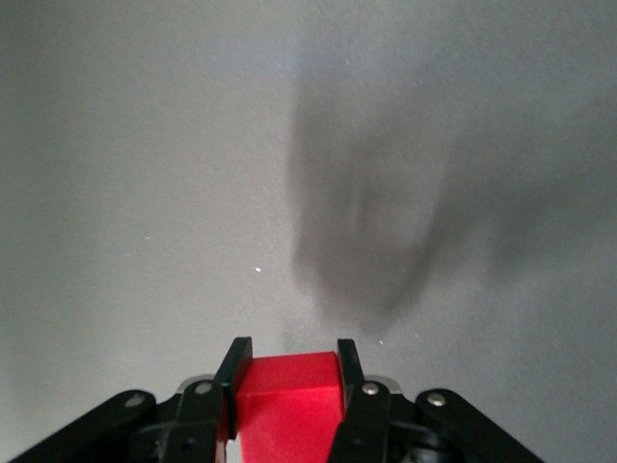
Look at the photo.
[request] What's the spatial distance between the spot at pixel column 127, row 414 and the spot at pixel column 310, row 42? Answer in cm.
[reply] That's roughly 13.9 cm.
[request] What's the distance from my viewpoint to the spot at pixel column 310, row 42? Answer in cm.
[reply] That's 14.2 cm.
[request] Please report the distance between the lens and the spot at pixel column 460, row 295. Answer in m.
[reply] About 0.165 m.
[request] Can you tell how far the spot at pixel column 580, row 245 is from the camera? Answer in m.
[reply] Estimated at 0.144 m.
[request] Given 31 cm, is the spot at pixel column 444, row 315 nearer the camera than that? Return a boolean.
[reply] True
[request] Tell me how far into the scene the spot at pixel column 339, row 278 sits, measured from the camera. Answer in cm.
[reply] Somewhere near 17.8 cm.
